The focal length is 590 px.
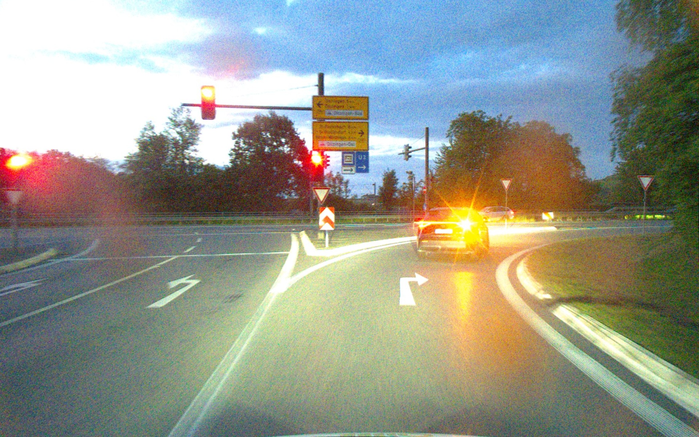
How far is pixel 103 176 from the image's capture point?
6001 cm

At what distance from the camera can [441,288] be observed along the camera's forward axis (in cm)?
1184

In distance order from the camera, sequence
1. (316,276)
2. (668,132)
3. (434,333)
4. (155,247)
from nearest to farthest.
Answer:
1. (434,333)
2. (316,276)
3. (668,132)
4. (155,247)

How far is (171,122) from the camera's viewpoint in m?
64.5

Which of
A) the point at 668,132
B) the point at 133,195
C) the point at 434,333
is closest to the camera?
the point at 434,333

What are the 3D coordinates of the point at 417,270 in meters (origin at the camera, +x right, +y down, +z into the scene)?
(1.61, 1.36, 15.29)

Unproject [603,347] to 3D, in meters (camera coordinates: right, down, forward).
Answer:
(2.94, 1.49, 6.96)

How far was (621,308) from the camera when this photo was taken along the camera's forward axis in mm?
8798

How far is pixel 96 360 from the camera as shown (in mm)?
6282

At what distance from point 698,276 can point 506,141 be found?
2486 inches

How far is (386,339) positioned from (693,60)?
10.7m

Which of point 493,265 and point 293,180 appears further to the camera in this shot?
point 293,180

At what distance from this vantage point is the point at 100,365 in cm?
615

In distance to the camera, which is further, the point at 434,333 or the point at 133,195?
the point at 133,195

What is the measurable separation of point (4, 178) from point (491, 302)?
190ft

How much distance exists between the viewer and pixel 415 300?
10.3 metres

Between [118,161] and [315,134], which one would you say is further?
[118,161]

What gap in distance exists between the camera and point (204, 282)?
13.0 meters

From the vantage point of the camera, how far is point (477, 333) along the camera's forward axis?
7.71m

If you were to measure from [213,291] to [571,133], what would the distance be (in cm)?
7071

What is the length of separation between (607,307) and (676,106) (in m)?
6.09

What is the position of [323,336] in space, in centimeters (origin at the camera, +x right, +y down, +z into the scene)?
(-39, 144, 729)

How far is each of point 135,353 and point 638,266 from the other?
14894 millimetres
